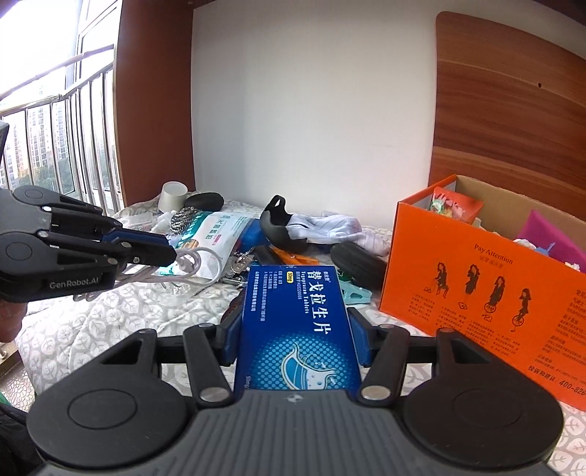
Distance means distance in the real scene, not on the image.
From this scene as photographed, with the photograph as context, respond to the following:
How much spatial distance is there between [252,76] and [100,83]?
30.90 inches

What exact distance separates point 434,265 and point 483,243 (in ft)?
0.147

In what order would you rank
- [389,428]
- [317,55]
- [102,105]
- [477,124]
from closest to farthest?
[389,428], [477,124], [317,55], [102,105]

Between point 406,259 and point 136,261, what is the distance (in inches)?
7.88

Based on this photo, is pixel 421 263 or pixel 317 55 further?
pixel 317 55

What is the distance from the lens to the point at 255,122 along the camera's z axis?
473 millimetres

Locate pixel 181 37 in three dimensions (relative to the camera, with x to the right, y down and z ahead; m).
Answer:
(-0.251, -0.451, 0.415)

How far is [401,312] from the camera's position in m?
0.228

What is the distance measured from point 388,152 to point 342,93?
121 millimetres

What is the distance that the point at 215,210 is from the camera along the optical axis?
47.6 centimetres

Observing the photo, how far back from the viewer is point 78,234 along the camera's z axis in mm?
150

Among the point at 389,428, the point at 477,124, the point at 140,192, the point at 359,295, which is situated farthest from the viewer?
the point at 140,192

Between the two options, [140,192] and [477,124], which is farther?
[140,192]

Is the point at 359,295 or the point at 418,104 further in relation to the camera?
the point at 418,104

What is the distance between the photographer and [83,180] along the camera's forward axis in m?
0.996

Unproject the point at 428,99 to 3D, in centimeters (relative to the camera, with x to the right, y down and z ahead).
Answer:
(19.7, -22.2, 33.2)

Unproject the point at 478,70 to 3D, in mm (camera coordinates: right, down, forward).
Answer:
(266, -260, 268)

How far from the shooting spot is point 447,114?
324 millimetres

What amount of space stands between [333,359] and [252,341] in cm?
3.1

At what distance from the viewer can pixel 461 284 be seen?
17.9 centimetres

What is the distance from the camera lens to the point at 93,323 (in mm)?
206

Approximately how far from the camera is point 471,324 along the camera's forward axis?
0.179 metres

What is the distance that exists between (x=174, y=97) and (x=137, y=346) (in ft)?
1.838
